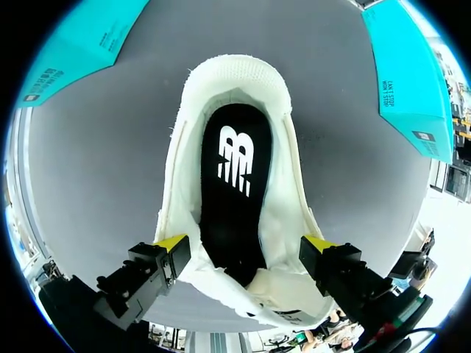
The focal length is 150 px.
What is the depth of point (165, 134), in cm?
14.8
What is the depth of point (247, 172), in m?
0.129
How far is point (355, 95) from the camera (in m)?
0.162
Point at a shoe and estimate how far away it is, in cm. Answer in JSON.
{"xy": [234, 196], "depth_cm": 13.5}
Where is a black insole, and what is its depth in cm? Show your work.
Position in the image: (236, 147)
Edges: (201, 193), (263, 196)
Apparent size = √((263 - 201)² + (196 - 193)²) = 62 px
Real size ≈ 5.5 cm
Distance = focal length · real size / apparent size = 150 · 5.5 / 62 = 13.3 cm
